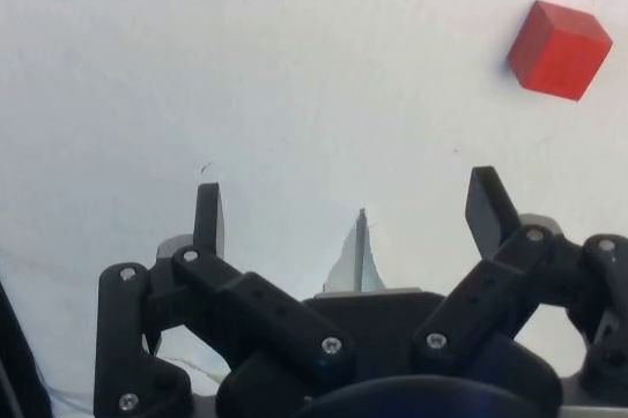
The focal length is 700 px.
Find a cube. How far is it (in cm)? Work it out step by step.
Pixel: (560, 49)
Edge pixels: (518, 31), (597, 71)
Span in the image = sqrt((597 - 518)^2 + (71 - 31)^2) = 89 px
Actual span ≈ 6.8 cm
Depth = focal length * actual span / span in the image = 700 * 6.8 / 89 = 53.5 cm
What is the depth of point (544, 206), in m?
0.68
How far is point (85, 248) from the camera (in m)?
0.72
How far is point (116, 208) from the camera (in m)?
0.69
